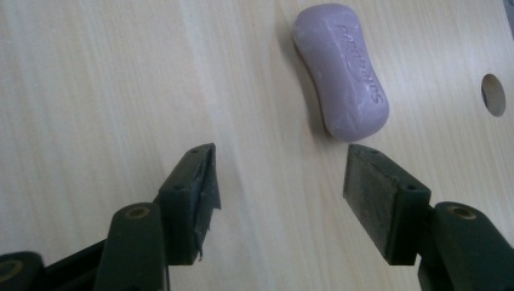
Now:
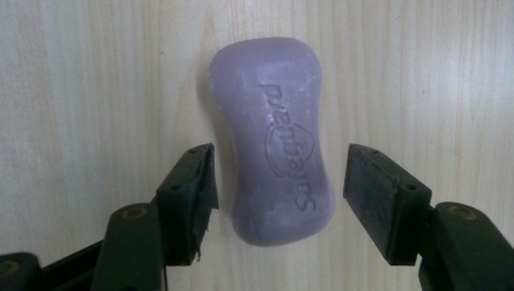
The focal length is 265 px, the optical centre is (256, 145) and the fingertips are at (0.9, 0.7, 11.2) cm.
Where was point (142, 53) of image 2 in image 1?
[242, 25]
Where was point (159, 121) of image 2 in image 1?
[261, 71]
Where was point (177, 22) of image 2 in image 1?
[259, 4]
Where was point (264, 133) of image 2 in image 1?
[345, 54]
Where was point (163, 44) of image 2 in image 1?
[253, 18]
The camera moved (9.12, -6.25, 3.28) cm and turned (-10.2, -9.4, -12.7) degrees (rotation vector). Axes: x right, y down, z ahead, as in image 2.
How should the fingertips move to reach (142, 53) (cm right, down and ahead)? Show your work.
Match in image 1: (242, 25)
Lens distortion: small
With the camera's turn undone = (242, 25) rotated by (10.2, 9.4, 12.7) degrees = (322, -35)
Shift in x = 322 - 142 = 180 px
Pixels from centre = 322 - 256 = 66 px
Depth = (focal length * move right - pixels from centre * move ahead) / shift = (265 * 9.12 - 66 * 3.28) / 180 = (2416.8 - 216.48) / 180 = 2200.32 / 180 = 12.2 cm
Right of the camera = (x - centre x) * depth / focal length = (142 - 256) * 12.2 / 265 = -5.2 cm
Down from the camera = (y - centre y) * depth / focal length = (53 - 145) * 12.2 / 265 = -4.2 cm
From the fingertips = (right, down, depth) - fingertips = (-5.2, -4.2, 12.2) - (0.9, 0.7, 11.2) = (-6.1, -4.9, 1.0) cm
Between the fingers? no
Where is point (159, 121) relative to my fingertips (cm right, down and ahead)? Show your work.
Match in image 1: (261, 71)
Lens distortion: small
With the camera's turn undone = (261, 71) rotated by (10.2, 9.4, 12.7) degrees = (330, 23)
Shift in x = 330 - 159 = 171 px
Pixels from centre = 330 - 256 = 74 px
Depth = (focal length * move right - pixels from centre * move ahead) / shift = (265 * 9.12 - 74 * 3.28) / 171 = (2416.8 - 242.72) / 171 = 2174.08 / 171 = 12.7 cm
Right of the camera = (x - centre x) * depth / focal length = (159 - 256) * 12.7 / 265 = -4.6 cm
Down from the camera = (y - centre y) * depth / focal length = (121 - 145) * 12.7 / 265 = -1.2 cm
From the fingertips = (right, down, depth) - fingertips = (-4.6, -1.2, 12.7) - (0.9, 0.7, 11.2) = (-5.5, -1.9, 1.5) cm
Between the fingers? no
